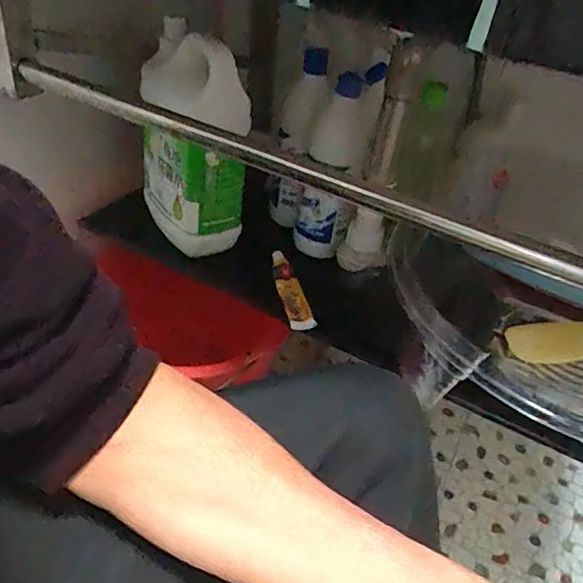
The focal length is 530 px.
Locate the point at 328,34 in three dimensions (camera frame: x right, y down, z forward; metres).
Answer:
(0.042, -0.287, 0.592)

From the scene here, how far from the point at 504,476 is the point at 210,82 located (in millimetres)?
749

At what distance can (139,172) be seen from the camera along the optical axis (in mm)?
671

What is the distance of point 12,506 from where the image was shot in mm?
312

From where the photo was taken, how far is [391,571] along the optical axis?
0.903 ft

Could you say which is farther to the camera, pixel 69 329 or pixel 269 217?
pixel 269 217

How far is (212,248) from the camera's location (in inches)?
25.26

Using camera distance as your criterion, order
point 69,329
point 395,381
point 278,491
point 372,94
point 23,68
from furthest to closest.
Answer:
1. point 372,94
2. point 23,68
3. point 395,381
4. point 278,491
5. point 69,329

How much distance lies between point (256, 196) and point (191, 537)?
54.1 cm

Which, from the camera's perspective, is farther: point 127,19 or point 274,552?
point 127,19

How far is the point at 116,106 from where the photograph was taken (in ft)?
1.443

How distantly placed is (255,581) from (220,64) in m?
0.465

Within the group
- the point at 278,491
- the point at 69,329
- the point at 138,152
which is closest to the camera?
the point at 69,329

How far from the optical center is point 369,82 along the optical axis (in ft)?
1.818

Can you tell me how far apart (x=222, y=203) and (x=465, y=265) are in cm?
27.4

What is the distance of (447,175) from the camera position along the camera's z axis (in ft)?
2.540

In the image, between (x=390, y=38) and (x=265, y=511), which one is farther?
(x=390, y=38)

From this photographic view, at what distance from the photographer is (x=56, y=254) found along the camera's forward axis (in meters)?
0.260

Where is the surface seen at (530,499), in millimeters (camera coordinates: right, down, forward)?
(384, 334, 850)

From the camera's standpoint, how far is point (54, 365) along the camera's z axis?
248 millimetres

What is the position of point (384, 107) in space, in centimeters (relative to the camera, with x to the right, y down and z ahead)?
(9.9, -19.7, 56.5)

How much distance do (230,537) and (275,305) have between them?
0.353 metres

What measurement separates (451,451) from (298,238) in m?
0.486
